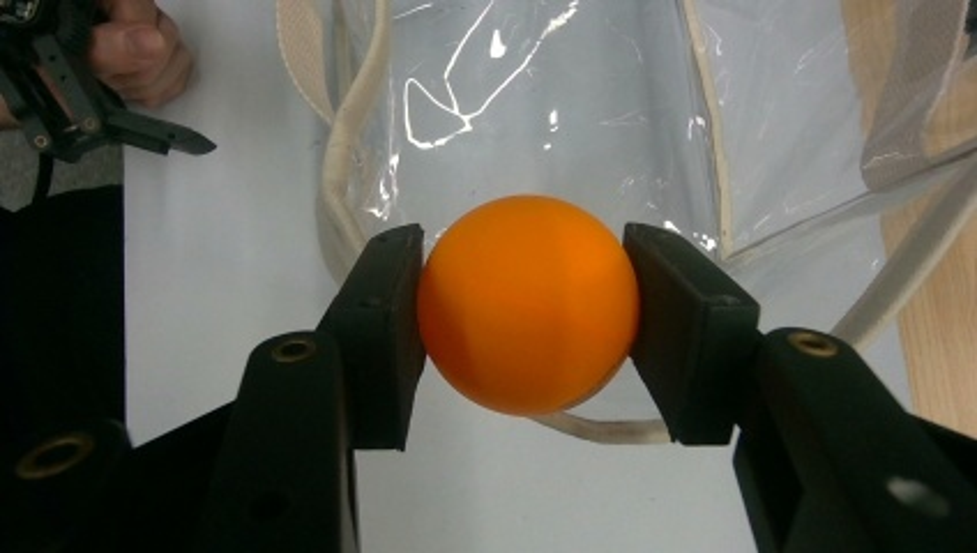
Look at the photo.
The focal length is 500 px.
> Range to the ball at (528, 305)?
88 mm
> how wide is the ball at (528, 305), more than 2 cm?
yep
